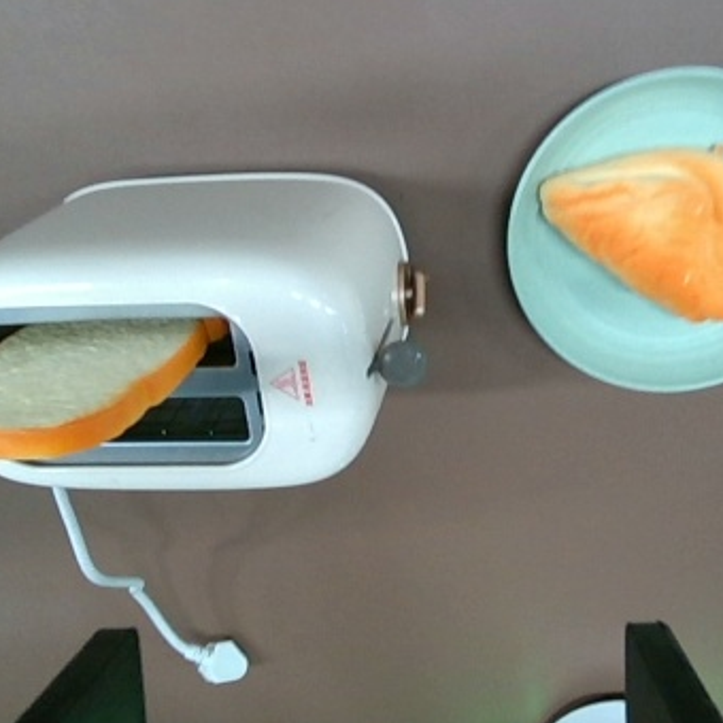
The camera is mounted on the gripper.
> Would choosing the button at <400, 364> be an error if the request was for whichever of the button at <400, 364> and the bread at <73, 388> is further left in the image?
Yes.
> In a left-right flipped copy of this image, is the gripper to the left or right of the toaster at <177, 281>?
Left.
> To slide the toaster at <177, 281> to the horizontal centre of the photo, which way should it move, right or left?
Right.
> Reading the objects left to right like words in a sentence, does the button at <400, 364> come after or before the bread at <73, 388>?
After.
